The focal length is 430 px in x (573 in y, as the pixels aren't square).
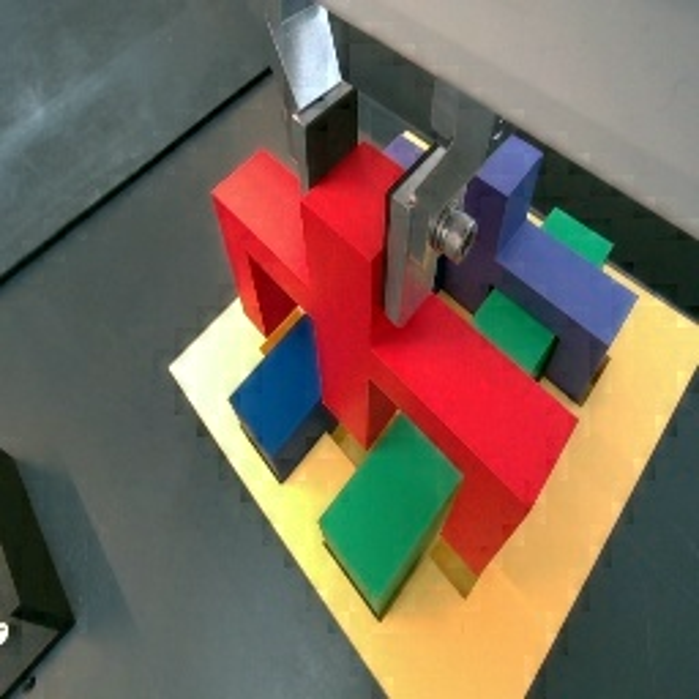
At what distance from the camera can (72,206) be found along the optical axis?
0.413 m

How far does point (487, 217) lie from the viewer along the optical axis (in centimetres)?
21.6

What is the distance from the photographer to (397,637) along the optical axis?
0.195 metres

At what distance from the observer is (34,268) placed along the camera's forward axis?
0.401 m

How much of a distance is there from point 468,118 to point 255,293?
14.2cm

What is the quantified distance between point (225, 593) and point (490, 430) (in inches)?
7.73

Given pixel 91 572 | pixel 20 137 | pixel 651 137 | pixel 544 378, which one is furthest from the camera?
pixel 20 137

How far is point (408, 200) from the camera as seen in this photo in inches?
4.38

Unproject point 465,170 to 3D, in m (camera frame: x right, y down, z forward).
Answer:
(0.032, -0.034, 0.109)

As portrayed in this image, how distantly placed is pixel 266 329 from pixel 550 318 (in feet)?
0.493

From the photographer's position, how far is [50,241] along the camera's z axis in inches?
16.20

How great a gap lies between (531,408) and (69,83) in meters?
0.476

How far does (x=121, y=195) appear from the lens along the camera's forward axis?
0.433 metres

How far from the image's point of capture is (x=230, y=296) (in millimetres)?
361

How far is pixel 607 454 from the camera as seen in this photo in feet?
0.720

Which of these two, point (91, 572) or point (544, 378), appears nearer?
point (544, 378)

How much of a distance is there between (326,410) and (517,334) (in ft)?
0.347

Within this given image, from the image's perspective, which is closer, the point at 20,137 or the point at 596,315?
the point at 596,315

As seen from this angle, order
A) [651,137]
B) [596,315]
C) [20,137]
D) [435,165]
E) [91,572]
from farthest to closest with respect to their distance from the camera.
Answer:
[20,137] → [91,572] → [596,315] → [435,165] → [651,137]

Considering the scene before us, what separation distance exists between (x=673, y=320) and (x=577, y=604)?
0.445ft

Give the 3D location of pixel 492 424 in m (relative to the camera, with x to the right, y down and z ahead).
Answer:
(0.049, 0.019, 0.139)

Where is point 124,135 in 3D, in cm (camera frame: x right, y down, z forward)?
(-22.2, -16.4, 43.2)

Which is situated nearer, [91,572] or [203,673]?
[203,673]
